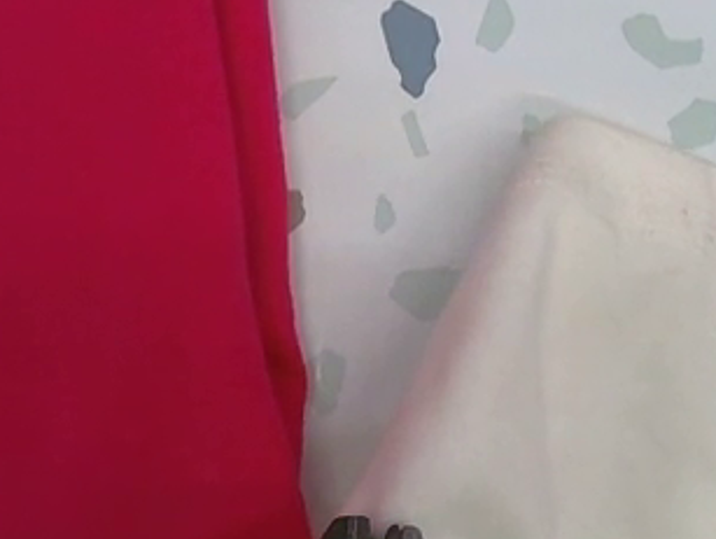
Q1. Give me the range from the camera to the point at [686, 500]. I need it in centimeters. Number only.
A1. 19.5

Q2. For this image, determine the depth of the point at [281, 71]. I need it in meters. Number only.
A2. 0.216

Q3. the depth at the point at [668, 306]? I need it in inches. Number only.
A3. 7.8

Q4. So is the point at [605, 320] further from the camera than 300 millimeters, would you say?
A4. no

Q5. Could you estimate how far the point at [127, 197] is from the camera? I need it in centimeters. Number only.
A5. 19.5

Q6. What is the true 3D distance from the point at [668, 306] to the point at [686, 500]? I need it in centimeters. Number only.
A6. 4.4

